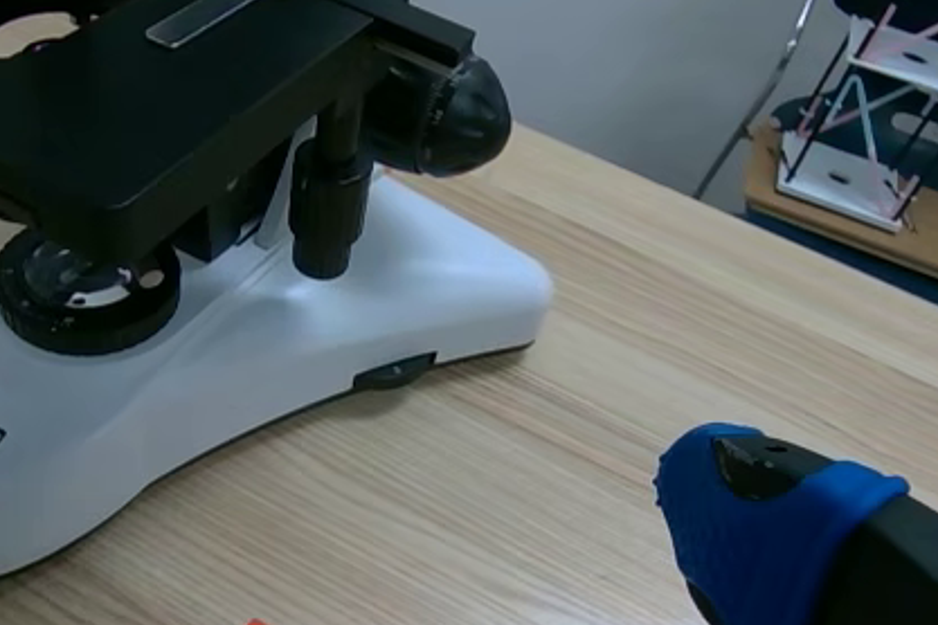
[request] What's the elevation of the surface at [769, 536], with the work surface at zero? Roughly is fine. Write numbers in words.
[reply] Two hundred thirty-five millimetres.
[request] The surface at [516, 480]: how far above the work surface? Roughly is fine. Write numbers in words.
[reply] Zero millimetres.
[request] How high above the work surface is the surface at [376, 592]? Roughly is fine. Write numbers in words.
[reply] Zero millimetres.
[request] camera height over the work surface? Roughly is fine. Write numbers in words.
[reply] Three hundred twelve millimetres.
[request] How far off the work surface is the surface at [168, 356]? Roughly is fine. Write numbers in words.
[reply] Seventy millimetres.
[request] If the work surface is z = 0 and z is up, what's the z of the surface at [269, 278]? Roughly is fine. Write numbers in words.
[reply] Seventy millimetres.
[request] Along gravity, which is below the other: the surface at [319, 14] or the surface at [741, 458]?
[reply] The surface at [319, 14].
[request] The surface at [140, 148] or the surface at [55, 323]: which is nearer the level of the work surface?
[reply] The surface at [55, 323].
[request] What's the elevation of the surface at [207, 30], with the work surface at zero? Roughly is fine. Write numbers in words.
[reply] One hundred eighty-seven millimetres.
